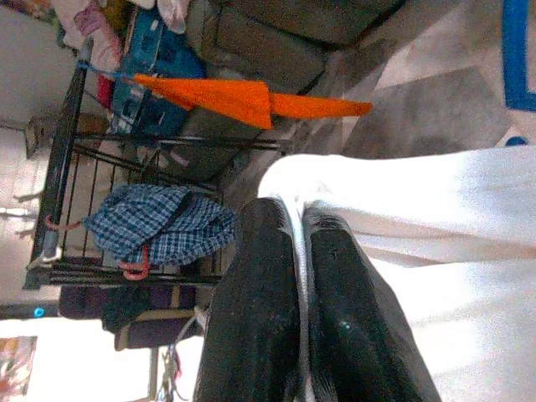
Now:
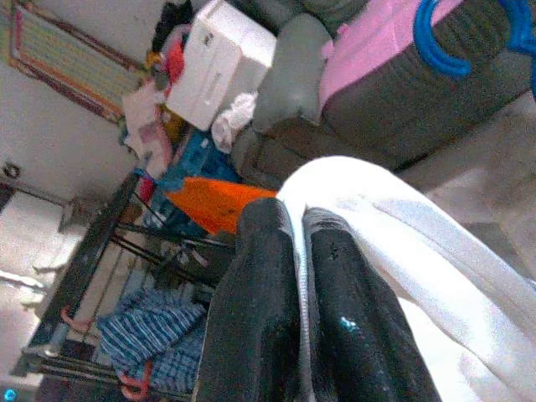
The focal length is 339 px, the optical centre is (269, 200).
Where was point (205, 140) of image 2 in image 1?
[154, 21]
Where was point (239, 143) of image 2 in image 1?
[193, 18]
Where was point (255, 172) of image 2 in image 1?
[218, 51]
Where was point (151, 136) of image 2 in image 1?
[90, 26]
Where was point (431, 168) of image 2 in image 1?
[407, 17]
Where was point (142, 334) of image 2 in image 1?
[131, 224]
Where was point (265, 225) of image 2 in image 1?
on the gripper
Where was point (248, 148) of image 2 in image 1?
[204, 23]
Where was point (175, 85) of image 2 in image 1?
out of view
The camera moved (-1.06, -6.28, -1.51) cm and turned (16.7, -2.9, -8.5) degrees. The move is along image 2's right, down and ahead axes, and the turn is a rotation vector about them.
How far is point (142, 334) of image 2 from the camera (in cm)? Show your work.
In image 1: (131, 224)
Lens distortion: small
Corrected for the turn = (131, 224) rotated by (-16.7, 2.9, 8.5) degrees = (134, 306)
Parallax in y = 306 − 334 = -28 px
Pixels from centre = 306 − 200 = 106 px
Depth = (focal length × move down − pixels from centre × move ahead) / parallax = (339 × (-6.28) − 106 × (-1.51)) / (-28) = (-2128.92 − (-160.06)) / (-28) = -1968.86 / (-28) = 70.3 cm
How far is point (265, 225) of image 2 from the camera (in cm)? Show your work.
In image 1: it moves with the camera, so can't triangulate
Depth ≈ 7.5 cm
